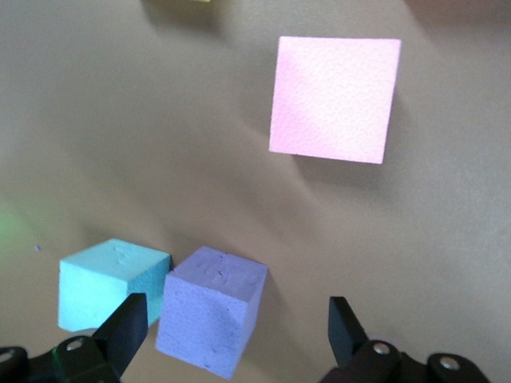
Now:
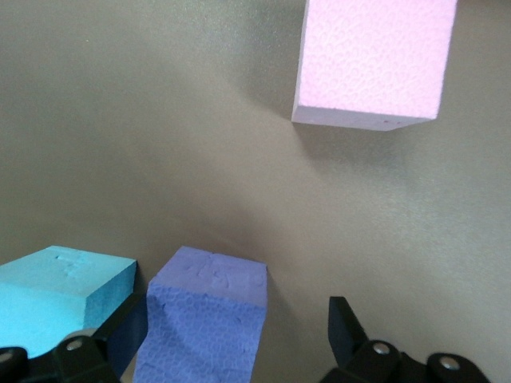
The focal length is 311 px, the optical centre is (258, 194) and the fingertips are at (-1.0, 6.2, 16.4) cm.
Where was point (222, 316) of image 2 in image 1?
[216, 305]
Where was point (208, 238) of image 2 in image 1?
[223, 241]
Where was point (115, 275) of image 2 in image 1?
[151, 266]
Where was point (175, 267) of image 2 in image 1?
[190, 264]
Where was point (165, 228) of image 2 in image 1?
[192, 231]
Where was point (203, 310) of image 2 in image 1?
[202, 299]
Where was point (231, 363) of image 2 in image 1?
[222, 340]
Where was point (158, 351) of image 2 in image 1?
[172, 324]
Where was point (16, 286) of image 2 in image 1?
[85, 269]
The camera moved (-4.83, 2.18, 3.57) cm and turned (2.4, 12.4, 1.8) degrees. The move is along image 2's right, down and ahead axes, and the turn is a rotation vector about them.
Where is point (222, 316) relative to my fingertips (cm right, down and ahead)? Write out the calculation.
Match in image 1: (216, 305)
Lens distortion: small
With the camera's turn undone = (216, 305) rotated by (-2.4, -12.4, -1.8) degrees = (147, 329)
Shift in x = 147 − 222 = -75 px
Pixels from centre = 147 − 258 = -111 px
Depth = (focal length × move right − pixels from centre × move ahead) / shift = (311 × (-4.83) − (-111) × 3.57) / (-75) = (-1502.13 − (-396.27)) / (-75) = -1105.86 / (-75) = 14.7 cm
Right of the camera = (x − centre x) × depth / focal length = (222 − 258) × 14.7 / 311 = -1.7 cm
Down from the camera = (y − centre y) × depth / focal length = (316 − 194) × 14.7 / 311 = 5.8 cm
From the fingertips = (right, down, depth) − fingertips = (-1.7, 5.8, 14.7) − (-1.0, 6.2, 16.4) = (-0.7, -0.4, -1.7) cm
Between the fingers? yes
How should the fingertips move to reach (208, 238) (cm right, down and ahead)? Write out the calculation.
Match in image 1: (223, 241)
Lens distortion: small
With the camera's turn undone = (223, 241) rotated by (-2.4, -12.4, -1.8) degrees = (153, 259)
Shift in x = 153 − 208 = -55 px
Pixels from centre = 153 − 258 = -105 px
Depth = (focal length × move right − pixels from centre × move ahead) / shift = (311 × (-4.83) − (-105) × 3.57) / (-55) = (-1502.13 − (-374.85)) / (-55) = -1127.28 / (-55) = 20.5 cm
Right of the camera = (x − centre x) × depth / focal length = (208 − 258) × 20.5 / 311 = -3.3 cm
Down from the camera = (y − centre y) × depth / focal length = (238 − 194) × 20.5 / 311 = 2.9 cm
From the fingertips = (right, down, depth) − fingertips = (-3.3, 2.9, 20.5) − (-1.0, 6.2, 16.4) = (-2.3, -3.3, 4.1) cm
Between the fingers? no
